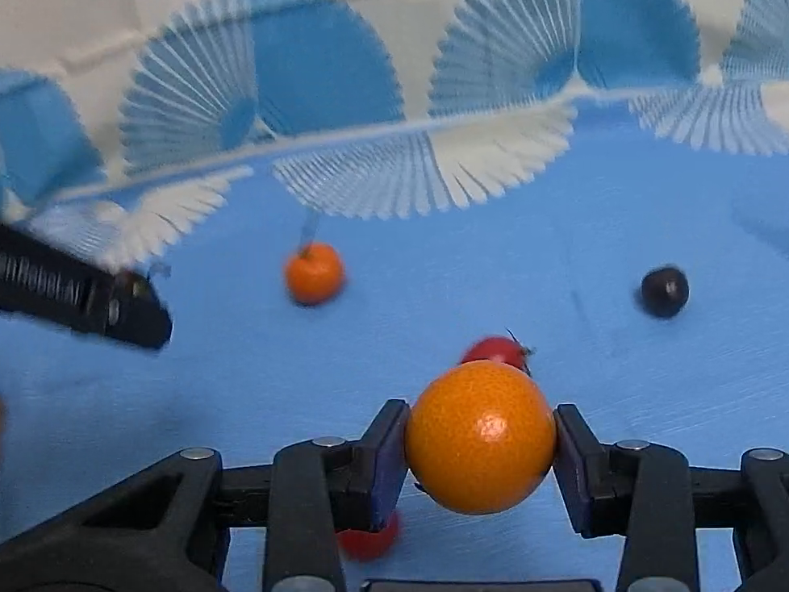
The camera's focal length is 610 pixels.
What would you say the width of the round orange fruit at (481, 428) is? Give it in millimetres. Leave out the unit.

33

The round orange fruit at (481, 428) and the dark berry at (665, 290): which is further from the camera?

dark berry

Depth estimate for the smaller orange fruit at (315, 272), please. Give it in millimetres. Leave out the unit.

364

